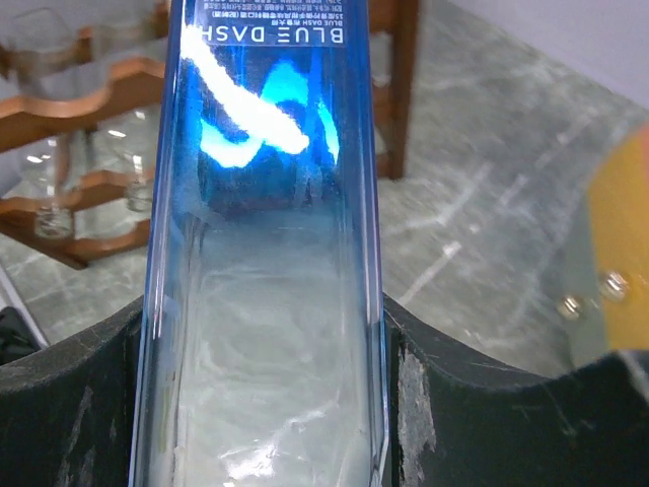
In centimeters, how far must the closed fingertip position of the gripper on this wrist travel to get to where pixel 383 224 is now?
38.5

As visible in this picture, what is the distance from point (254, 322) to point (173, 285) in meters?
0.021

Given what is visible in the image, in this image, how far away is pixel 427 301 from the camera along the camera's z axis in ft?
1.587

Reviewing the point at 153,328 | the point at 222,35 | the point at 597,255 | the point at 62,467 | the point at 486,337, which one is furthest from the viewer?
the point at 486,337

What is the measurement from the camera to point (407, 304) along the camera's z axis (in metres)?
0.485

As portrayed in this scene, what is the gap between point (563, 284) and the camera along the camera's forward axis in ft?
1.468

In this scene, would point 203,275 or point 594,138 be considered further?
point 594,138

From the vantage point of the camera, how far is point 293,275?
107 millimetres

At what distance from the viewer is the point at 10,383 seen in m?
0.065

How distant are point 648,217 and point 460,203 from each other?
21.7 cm

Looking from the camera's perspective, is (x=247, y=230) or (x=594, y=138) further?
(x=594, y=138)

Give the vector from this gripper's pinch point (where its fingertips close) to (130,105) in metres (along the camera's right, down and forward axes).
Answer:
(-0.132, -0.125, 0.179)

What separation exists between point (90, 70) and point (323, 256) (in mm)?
550

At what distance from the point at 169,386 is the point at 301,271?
40mm

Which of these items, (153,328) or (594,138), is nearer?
(153,328)

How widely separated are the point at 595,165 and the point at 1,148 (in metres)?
0.597

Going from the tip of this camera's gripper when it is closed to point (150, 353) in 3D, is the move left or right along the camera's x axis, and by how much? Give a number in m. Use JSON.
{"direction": "left", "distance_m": 0.023}

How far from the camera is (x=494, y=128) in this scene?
1.812 ft

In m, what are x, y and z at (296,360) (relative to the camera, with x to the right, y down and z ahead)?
(-0.007, 0.027, 0.101)

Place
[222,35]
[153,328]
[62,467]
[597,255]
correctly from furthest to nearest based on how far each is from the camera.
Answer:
[597,255], [222,35], [153,328], [62,467]

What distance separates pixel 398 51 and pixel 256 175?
28.0 cm

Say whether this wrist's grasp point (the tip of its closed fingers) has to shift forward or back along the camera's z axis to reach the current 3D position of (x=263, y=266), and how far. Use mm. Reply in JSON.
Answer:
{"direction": "back", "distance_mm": 41}

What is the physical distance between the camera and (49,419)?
64mm

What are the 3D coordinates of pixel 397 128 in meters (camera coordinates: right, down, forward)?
(0.071, -0.114, 0.444)

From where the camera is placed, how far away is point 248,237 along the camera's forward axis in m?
0.109

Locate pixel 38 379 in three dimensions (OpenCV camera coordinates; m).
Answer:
(-0.046, 0.022, 0.067)

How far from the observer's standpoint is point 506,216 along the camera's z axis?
509 millimetres
